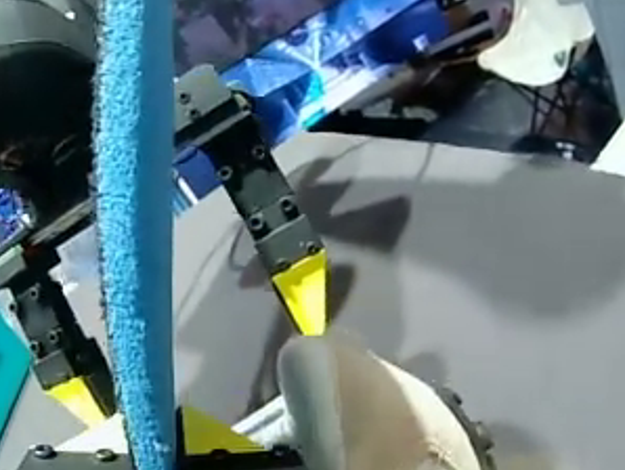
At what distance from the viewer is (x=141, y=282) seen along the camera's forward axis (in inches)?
2.28

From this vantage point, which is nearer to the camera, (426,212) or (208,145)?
(208,145)

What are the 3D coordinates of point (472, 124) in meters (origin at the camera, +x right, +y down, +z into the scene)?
(0.951, -0.612, 2.392)

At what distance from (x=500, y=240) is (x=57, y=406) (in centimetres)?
46.2

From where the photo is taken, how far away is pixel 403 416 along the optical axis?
0.325 ft

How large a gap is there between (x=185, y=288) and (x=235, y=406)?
10.19 inches

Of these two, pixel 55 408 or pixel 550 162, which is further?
pixel 55 408

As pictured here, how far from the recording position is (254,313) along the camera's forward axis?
38.5cm

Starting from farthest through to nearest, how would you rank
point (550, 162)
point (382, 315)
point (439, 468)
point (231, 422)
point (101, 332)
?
1. point (101, 332)
2. point (550, 162)
3. point (382, 315)
4. point (231, 422)
5. point (439, 468)

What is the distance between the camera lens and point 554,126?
6.161ft

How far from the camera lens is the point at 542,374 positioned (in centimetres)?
19.0

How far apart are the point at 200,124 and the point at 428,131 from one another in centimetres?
269.8

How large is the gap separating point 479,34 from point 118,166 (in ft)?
12.94

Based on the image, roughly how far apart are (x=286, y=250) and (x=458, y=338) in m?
0.14

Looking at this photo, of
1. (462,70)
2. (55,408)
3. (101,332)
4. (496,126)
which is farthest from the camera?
(462,70)

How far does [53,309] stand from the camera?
0.524 ft

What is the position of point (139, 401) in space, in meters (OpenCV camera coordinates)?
(-0.027, 0.027, 0.064)

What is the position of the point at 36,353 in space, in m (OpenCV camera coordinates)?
(-0.112, 0.050, 0.154)

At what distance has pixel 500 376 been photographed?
0.668 ft

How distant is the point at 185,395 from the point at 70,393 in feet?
0.61

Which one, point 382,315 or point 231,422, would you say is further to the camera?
point 382,315

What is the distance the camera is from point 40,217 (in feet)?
0.52

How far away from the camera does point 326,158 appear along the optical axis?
0.66 meters
